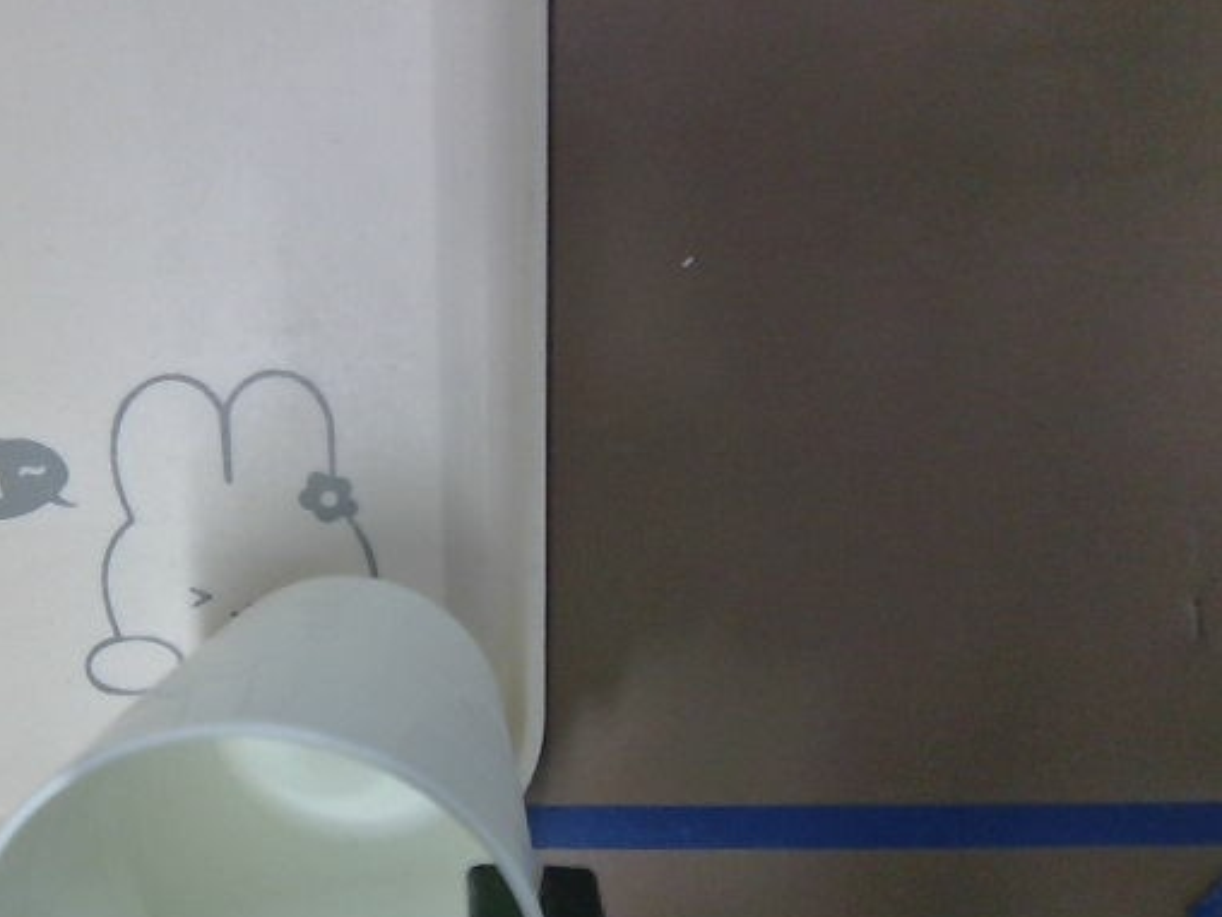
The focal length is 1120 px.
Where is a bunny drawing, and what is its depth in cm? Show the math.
Pixel: (239, 504)
Edges: (106, 546), (343, 477)
Span in the image = sqrt((343 - 106)**2 + (546 - 477)**2) = 247 px
Real span ~ 4.8 cm
Depth = focal length * real span / span in the image = 1120 * 4.8 / 247 = 21.8 cm
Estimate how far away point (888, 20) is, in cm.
19.3
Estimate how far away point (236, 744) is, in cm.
21.2
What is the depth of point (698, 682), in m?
0.223
